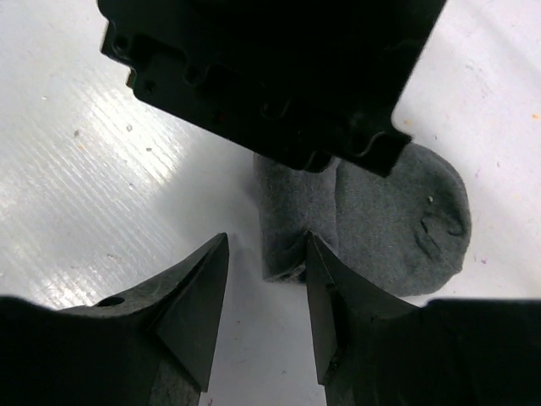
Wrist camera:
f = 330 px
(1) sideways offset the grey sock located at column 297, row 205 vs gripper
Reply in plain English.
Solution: Seen from the wrist camera, the grey sock located at column 297, row 205 is offset from the fingertips by 15 mm to the right.
